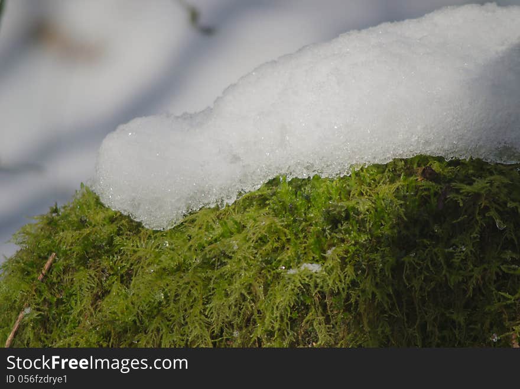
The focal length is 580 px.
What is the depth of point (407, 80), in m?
0.172
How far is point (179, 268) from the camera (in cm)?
18.7
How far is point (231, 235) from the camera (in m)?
0.184
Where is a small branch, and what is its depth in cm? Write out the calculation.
Location: (26, 304)
Endpoints: (5, 346), (54, 253)
Apparent span = √((54 - 5)² + (346 - 253)²) = 105 px
Real span ≈ 3.8 cm
Distance = focal length · real span / apparent span = 580 · 3.8 / 105 = 21.0 cm
